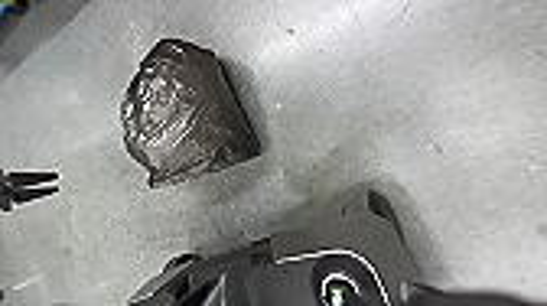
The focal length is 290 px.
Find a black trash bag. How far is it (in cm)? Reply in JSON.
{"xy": [190, 138], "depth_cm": 64.7}
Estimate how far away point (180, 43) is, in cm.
66.2
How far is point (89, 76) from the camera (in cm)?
106.7
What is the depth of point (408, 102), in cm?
60.5
